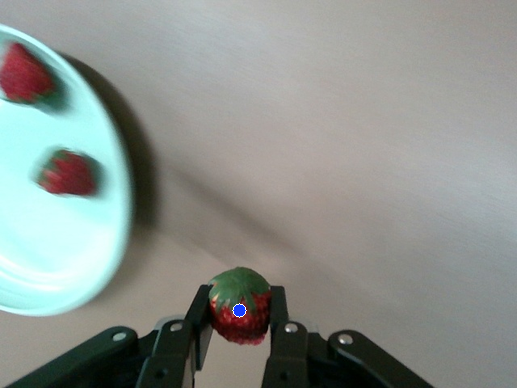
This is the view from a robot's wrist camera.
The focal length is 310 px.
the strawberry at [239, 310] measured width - 2.7 centimeters
